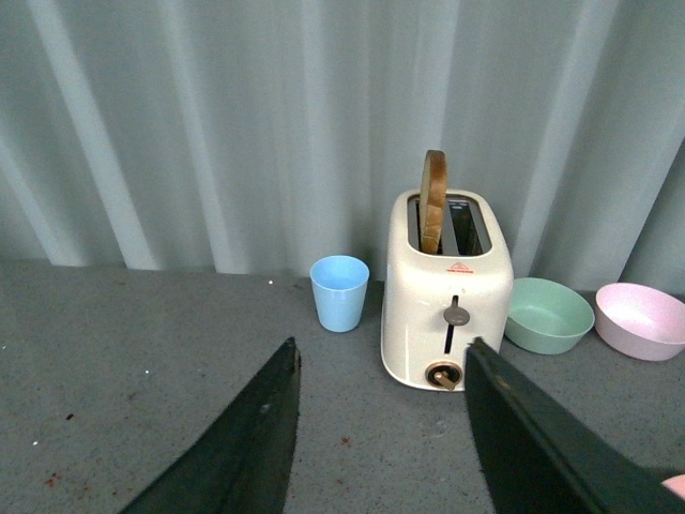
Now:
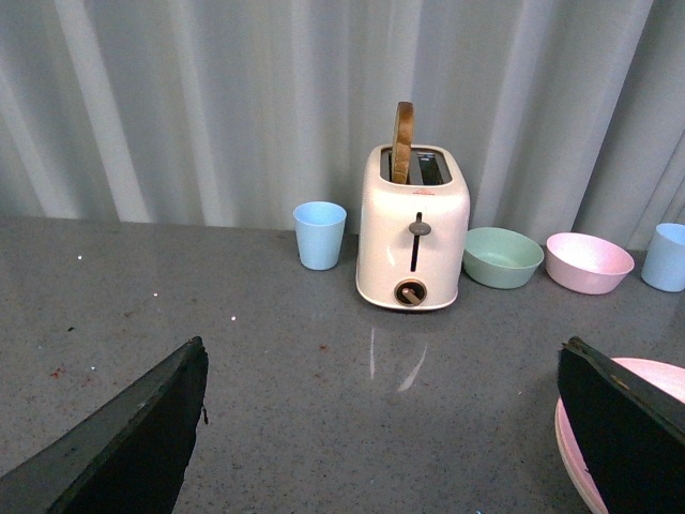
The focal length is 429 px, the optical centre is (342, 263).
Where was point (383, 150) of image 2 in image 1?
[410, 198]
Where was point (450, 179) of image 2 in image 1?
[489, 245]
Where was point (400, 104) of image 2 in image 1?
[430, 153]
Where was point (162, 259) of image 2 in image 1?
[169, 319]
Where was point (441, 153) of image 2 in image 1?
[476, 202]
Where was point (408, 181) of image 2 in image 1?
[440, 248]
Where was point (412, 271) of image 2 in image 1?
[446, 354]
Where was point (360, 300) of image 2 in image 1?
[386, 375]
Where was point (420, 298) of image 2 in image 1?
[454, 381]
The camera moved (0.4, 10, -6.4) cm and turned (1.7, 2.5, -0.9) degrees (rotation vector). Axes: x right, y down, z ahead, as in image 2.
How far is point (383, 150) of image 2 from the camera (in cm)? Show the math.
Match in image 1: (410, 198)
Lens distortion: small
Without the rotation = (410, 198) rotated by (-1.7, -2.5, 0.9) degrees = (392, 212)
Shift in y = 212 - 150 = 62 px
Pixels from centre = 212 - 263 = -51 px
Depth = (focal length * move down - pixels from centre * move ahead) / shift = (429 * 10 - (-51) * (-6.4)) / 62 = (4290 - 326.4) / 62 = 3963.6 / 62 = 63.9 cm
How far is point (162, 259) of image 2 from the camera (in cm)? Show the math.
Match in image 1: (169, 319)
Lens distortion: small
Without the rotation = (169, 319) rotated by (-1.7, -2.5, 0.9) degrees = (145, 330)
Shift in y = 330 - 259 = 71 px
Pixels from centre = 330 - 263 = 67 px
Depth = (focal length * move down - pixels from centre * move ahead) / shift = (429 * 10 - 67 * (-6.4)) / 71 = (4290 - (-428.8)) / 71 = 4718.8 / 71 = 66.5 cm
